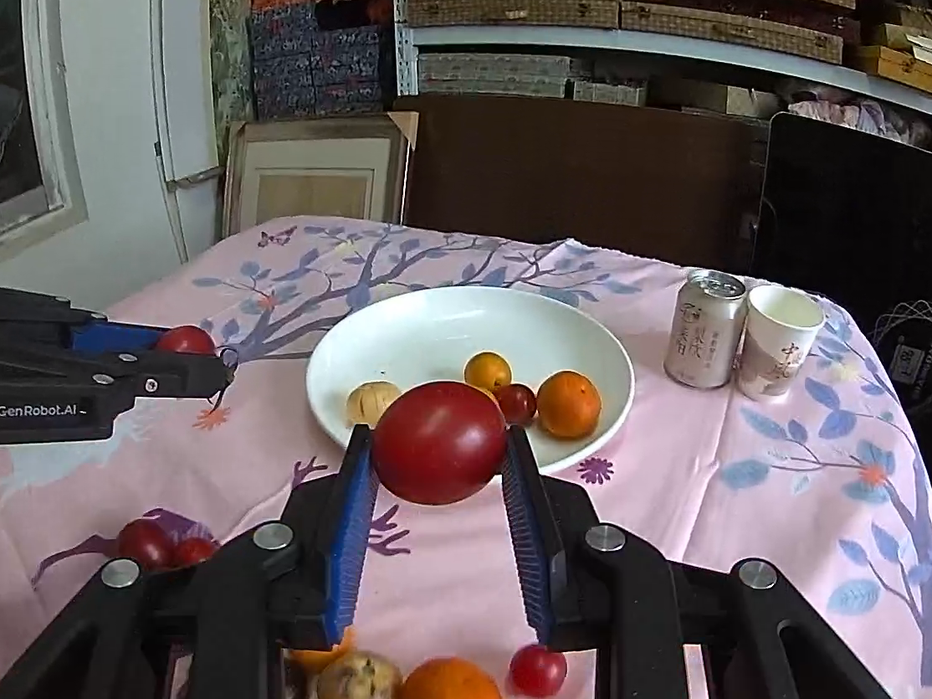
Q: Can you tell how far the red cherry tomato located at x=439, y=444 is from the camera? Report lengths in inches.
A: 4.3 inches
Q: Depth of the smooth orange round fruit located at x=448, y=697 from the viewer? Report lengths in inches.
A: 6.9 inches
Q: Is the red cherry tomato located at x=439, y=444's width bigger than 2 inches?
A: nope
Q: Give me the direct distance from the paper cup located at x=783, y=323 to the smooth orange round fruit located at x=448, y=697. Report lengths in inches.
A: 13.5 inches
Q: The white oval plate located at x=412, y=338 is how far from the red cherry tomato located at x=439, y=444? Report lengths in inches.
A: 14.7 inches
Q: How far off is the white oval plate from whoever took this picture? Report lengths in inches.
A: 18.9 inches
